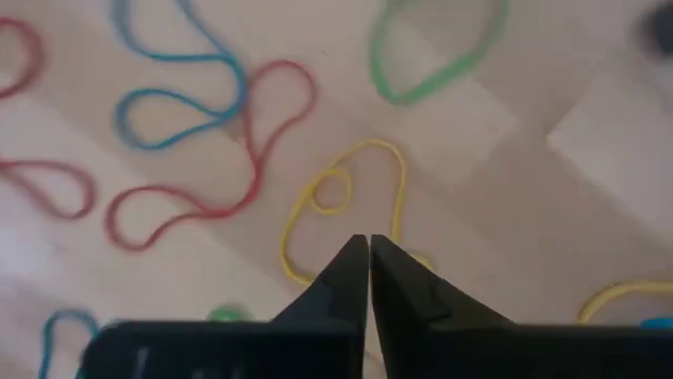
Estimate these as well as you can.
If I'm looking through this camera, how far away is point x=224, y=191? I need it in cm. Just the number.
Answer: 17.5
How much is the distance from point x=522, y=312 to point x=223, y=91? I need it in cm. Just the number.
Answer: 18.8
I'm wondering how far point x=583, y=61 is from point x=224, y=191. I need it in cm. Just the number.
Answer: 17.9
In the actual world, point x=610, y=293 is how far from point x=271, y=59? I need it in cm. Just the number.
Answer: 20.4
